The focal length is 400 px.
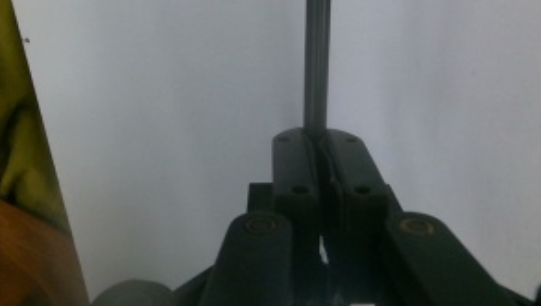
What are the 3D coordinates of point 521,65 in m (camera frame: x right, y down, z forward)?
(0.096, -0.034, 0.150)

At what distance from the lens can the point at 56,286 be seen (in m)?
0.27

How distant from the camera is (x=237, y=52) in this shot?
6.42 inches

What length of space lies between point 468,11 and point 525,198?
0.08 metres

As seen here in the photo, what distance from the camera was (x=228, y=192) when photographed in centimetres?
17.6

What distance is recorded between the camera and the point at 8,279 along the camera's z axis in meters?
0.26

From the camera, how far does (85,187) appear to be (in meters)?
0.18

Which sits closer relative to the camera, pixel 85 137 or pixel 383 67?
pixel 383 67

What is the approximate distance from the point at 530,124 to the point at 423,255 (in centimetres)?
12.3

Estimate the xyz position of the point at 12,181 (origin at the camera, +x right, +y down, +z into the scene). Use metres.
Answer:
(-0.152, 0.017, 0.238)

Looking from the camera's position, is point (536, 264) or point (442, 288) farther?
point (536, 264)

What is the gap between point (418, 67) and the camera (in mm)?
155

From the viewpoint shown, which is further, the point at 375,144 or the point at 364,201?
the point at 375,144

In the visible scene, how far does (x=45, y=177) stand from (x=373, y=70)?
0.664ft

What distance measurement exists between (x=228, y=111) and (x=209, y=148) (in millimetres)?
18

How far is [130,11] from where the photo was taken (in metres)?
0.17

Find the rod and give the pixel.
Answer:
(318,28)

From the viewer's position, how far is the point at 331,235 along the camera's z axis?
85 millimetres
